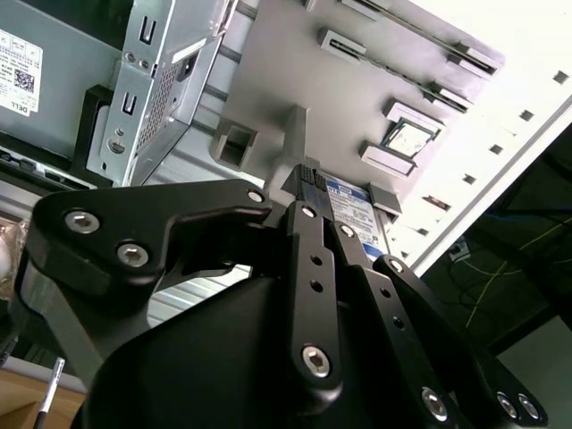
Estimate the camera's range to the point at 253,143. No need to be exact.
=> 13 in.
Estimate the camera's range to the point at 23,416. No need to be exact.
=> 35 in.
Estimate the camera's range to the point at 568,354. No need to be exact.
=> 57 in.
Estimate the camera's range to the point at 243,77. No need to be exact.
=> 13 in.
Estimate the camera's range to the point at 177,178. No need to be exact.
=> 16 in.
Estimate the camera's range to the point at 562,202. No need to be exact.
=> 49 in.
